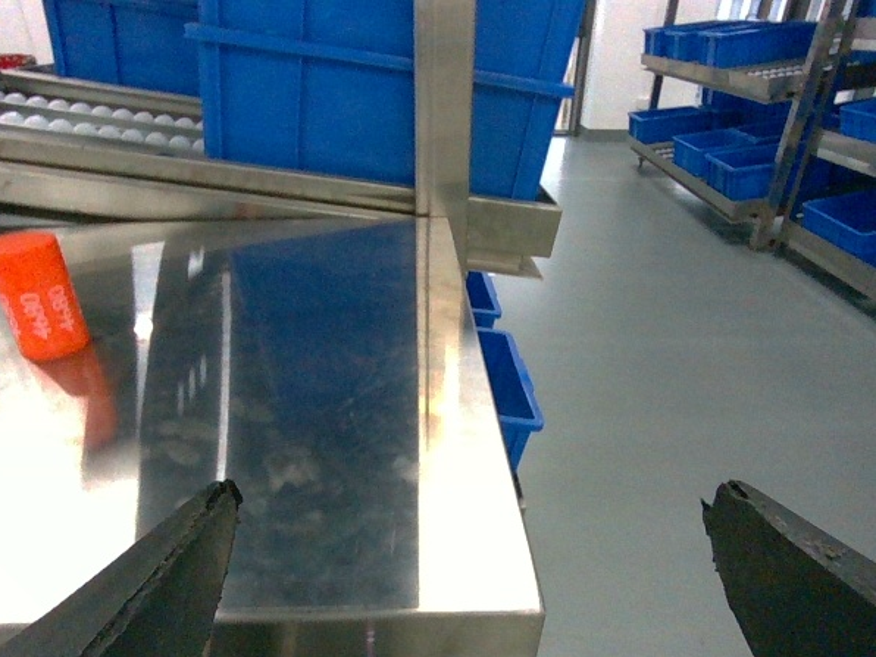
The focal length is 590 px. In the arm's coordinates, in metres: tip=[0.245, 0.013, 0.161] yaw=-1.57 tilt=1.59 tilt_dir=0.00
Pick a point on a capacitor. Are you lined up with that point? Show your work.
Capacitor: pixel (37, 294)
Where the gripper would land if it went straight down: below the image
Error right in the image ≈ -0.279 m
Error up in the image ≈ 0.302 m
Image right, in the arm's axes = (cos(yaw), sin(yaw)) = (cos(-1.57), sin(-1.57)) = (0.001, -1.000)
Image up, in the arm's axes = (-sin(yaw), cos(yaw)) = (1.000, 0.001)
Move = error right * image right + error up * image up = -0.279 * (0.001, -1.000) + 0.302 * (1.000, 0.001) = (0.302, 0.279) m
New position = tip + move = (0.245, 0.013) + (0.302, 0.279) = (0.547, 0.292) m
Distance to move = sqrt(0.302^2 + 0.279^2) = 0.411 m
Lined up (within 0.02 m)? 0.411 >= 0.02, so no
